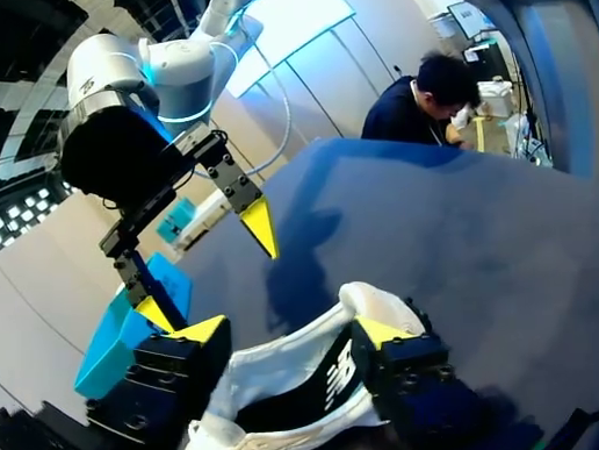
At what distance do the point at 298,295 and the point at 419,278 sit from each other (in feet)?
0.580

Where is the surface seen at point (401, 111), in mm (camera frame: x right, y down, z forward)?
(391, -434, 811)

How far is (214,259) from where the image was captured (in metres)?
0.680

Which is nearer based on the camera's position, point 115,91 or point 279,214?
point 115,91

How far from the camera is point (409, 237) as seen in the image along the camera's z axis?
0.300 metres

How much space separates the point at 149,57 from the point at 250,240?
0.480 meters

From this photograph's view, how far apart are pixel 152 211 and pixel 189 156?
57mm

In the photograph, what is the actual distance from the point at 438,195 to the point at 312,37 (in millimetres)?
1480

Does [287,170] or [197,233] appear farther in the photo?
[197,233]

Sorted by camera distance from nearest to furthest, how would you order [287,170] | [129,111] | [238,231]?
1. [129,111]
2. [238,231]
3. [287,170]

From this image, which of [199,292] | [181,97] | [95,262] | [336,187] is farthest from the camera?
[95,262]

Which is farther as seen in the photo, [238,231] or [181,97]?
[238,231]

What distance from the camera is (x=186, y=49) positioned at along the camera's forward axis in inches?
8.96

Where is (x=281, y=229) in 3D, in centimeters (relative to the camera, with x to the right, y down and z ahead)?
(-4.0, 1.0, 54.8)

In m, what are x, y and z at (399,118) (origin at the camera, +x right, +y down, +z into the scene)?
(0.385, -0.406, 0.819)

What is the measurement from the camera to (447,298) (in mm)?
206

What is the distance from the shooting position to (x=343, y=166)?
0.595 m

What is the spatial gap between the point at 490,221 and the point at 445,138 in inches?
39.42

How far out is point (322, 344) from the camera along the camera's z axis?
0.596ft

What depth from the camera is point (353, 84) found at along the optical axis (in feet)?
6.215

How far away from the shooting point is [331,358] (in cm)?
17.4

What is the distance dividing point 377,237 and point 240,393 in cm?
26.5

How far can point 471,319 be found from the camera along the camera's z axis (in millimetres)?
173
